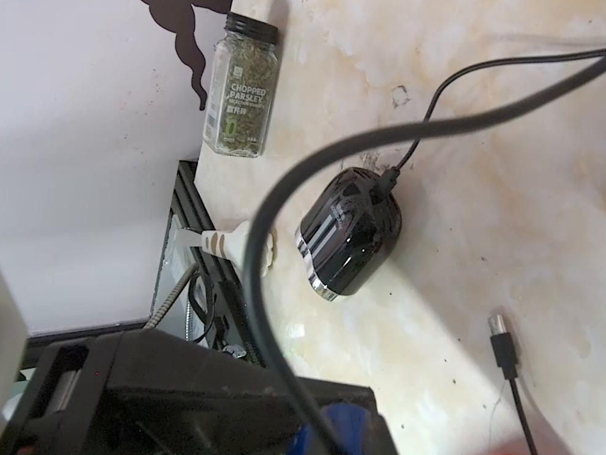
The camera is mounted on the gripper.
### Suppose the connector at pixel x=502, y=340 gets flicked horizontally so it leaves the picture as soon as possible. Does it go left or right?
Right

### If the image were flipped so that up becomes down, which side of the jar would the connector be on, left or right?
Right

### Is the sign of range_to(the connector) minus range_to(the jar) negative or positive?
Negative

